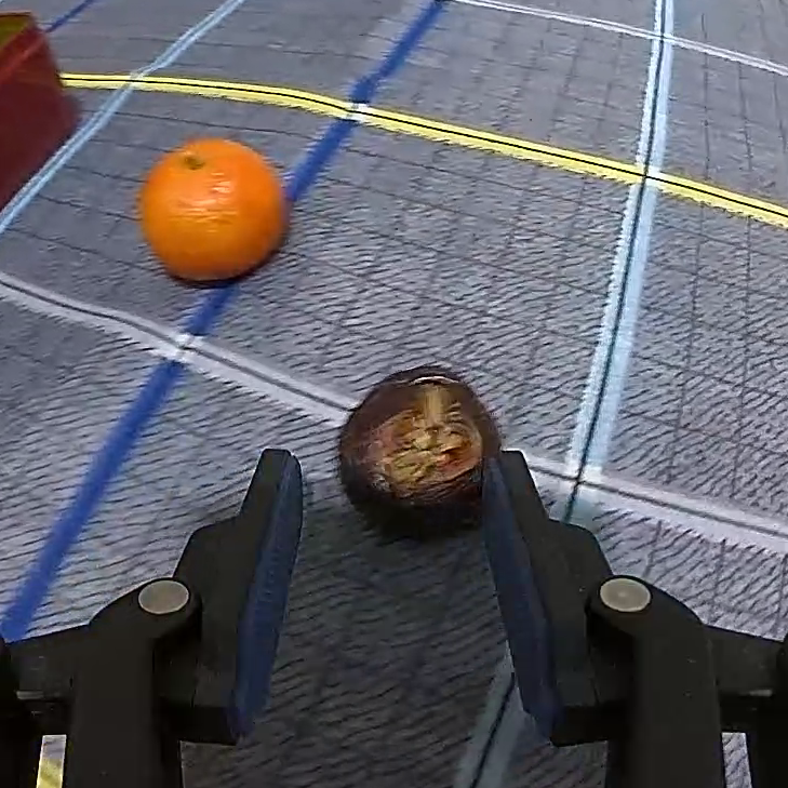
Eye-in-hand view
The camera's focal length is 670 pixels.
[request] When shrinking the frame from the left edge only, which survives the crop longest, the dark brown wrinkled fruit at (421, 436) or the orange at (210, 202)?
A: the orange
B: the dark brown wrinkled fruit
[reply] B
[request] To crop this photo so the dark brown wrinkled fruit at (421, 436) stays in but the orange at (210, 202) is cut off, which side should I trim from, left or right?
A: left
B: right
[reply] A
